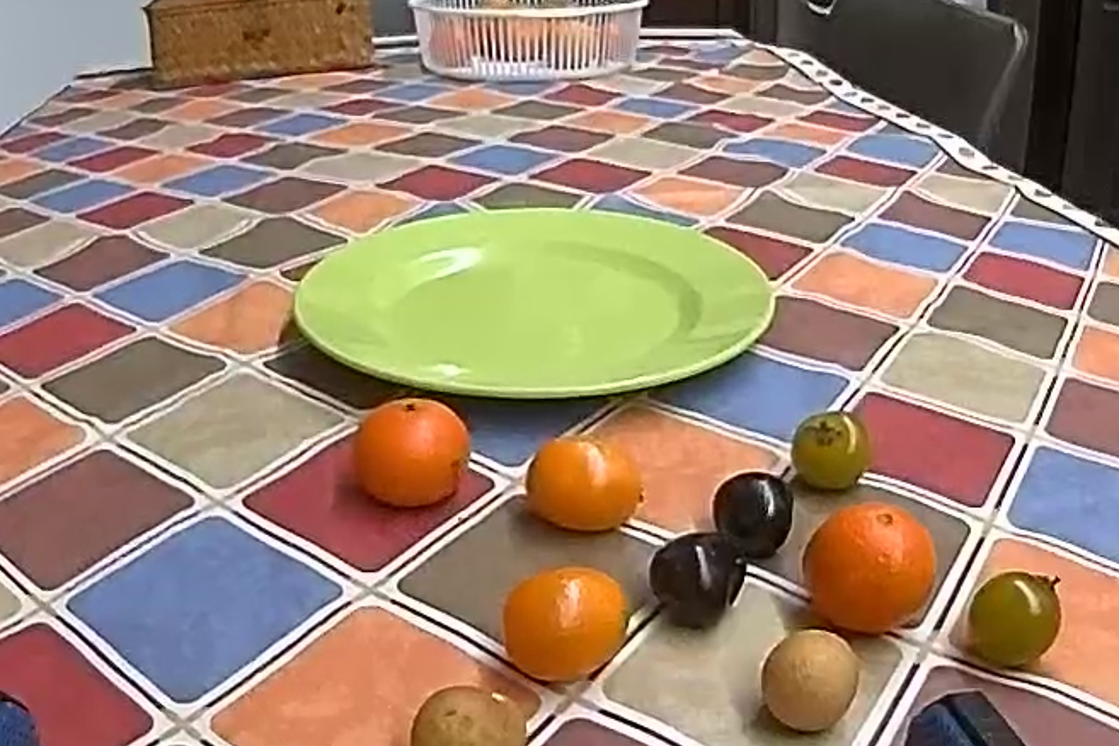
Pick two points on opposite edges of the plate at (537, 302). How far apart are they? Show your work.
Actual size ~ 21.6 cm
Edge pixels: (295, 304), (772, 304)
Apparent size = 772 - 295 = 477 px
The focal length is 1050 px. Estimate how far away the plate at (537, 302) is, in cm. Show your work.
Distance = focal length * actual size / apparent size = 1050 * 21.6 / 477 = 47.5 cm
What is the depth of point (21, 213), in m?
0.704
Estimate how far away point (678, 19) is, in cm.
258.6
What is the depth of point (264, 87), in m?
1.057
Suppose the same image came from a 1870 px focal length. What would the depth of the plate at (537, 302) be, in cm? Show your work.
Distance = focal length * actual size / apparent size = 1870 * 21.6 / 477 = 84.7 cm
